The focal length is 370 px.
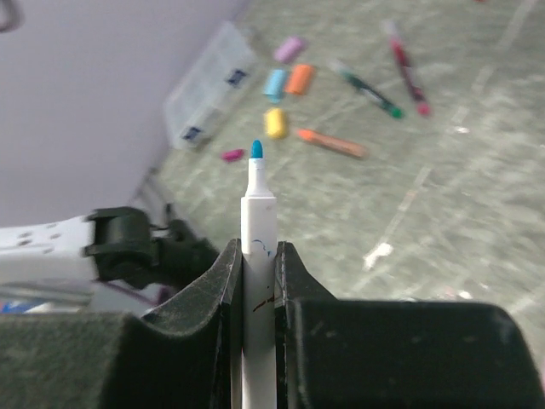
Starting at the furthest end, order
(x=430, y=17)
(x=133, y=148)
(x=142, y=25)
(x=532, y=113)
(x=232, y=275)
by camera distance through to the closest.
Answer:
(x=133, y=148)
(x=142, y=25)
(x=430, y=17)
(x=532, y=113)
(x=232, y=275)

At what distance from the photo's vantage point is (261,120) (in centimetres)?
53.6

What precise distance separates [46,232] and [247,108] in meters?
0.32

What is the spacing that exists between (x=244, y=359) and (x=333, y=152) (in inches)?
12.93

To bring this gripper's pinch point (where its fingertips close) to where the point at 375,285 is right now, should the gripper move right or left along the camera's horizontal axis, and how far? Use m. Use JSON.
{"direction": "right", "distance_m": 0.096}

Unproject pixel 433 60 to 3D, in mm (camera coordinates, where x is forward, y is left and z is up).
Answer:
(363, -160, 144)

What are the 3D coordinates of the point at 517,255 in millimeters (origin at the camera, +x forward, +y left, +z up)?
(262, -177, -37)

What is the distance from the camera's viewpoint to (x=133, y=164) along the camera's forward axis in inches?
28.59

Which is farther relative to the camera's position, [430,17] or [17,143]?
[17,143]

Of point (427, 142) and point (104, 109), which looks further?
point (104, 109)

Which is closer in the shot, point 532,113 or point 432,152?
point 532,113

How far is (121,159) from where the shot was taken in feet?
2.32

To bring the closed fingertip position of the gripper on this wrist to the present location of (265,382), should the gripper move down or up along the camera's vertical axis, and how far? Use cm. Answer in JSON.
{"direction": "down", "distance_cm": 3.9}

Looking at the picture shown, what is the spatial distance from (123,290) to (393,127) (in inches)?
21.37

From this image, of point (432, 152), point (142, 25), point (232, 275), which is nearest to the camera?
point (232, 275)

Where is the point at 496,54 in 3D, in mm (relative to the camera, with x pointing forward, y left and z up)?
(319, -198, 133)

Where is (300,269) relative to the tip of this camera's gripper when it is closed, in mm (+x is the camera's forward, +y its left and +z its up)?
(-42, -11, -1)

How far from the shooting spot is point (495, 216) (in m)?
0.28

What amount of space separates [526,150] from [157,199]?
58.4 cm

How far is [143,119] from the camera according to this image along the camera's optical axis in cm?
69.9

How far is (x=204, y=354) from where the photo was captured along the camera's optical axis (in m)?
0.06

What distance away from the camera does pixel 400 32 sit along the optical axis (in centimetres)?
40.4

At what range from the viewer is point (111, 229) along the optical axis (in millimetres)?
435

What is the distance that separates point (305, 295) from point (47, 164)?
69.0cm

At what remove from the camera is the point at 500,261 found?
26.8 cm

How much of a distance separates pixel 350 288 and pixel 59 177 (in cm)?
56.6

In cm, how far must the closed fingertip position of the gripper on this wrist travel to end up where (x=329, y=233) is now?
24.7
